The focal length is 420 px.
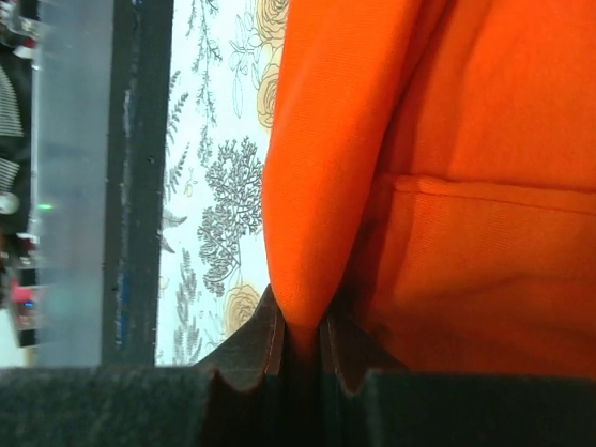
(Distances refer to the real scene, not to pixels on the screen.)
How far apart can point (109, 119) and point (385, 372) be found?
38.8cm

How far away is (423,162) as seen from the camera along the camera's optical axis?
0.112 meters

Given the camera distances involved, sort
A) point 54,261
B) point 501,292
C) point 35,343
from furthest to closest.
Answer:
point 35,343
point 54,261
point 501,292

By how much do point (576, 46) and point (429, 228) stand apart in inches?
1.96

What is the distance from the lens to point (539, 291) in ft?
0.292

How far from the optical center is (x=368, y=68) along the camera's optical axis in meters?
0.109

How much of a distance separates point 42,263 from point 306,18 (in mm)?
669

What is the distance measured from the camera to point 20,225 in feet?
2.866

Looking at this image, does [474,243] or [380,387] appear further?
[474,243]

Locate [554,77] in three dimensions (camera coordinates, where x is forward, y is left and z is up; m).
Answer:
(0.090, -0.056, 0.032)

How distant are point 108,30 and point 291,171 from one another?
34.4cm

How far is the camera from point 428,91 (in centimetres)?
11.2

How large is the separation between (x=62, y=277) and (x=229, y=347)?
52.8 centimetres

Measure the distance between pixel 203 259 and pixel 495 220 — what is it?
6.76 inches

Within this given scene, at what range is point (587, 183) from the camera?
0.085 m

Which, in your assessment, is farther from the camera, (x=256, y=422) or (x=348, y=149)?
(x=348, y=149)

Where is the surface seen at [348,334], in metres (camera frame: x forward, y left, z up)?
(0.096, -0.012, -0.026)

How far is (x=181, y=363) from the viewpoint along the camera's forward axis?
0.851 ft

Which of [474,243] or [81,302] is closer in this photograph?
[474,243]

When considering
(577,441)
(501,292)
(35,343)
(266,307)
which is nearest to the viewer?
(577,441)

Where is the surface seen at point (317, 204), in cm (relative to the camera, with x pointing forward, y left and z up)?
(10.7, -0.5, 0.5)

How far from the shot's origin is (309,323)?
10.5 cm

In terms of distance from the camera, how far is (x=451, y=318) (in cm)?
10.5
